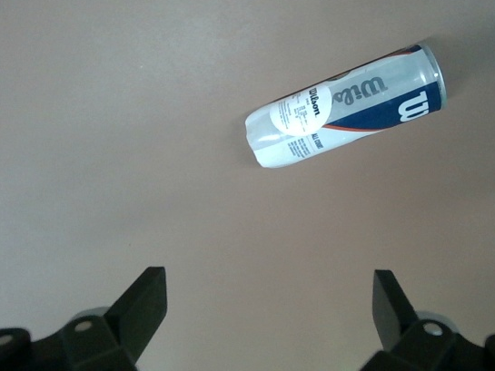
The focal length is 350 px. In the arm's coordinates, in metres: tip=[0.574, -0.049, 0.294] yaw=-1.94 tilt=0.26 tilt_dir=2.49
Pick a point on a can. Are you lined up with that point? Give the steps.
Can: pixel (344, 120)
Where the gripper would land: (298, 145)
Offset right in the picture ≈ 0.049 m
Offset up in the picture ≈ 0.028 m
Picture right, in the arm's axes = (cos(yaw), sin(yaw)) = (cos(-1.94), sin(-1.94)) = (-0.361, -0.933)
Picture up, in the arm's axes = (-sin(yaw), cos(yaw)) = (0.933, -0.361)
Move = offset right × picture right + offset up × picture up = 0.049 × (-0.361, -0.933) + 0.028 × (0.933, -0.361) = (0.008, -0.056) m
Target = tip + move = (0.574, -0.049) + (0.008, -0.056) = (0.582, -0.105) m
Length of the move = √(0.008² + (-0.056)²) = 0.057 m
Lined up (within 0.02 m)? 0.057 ≥ 0.02, so no
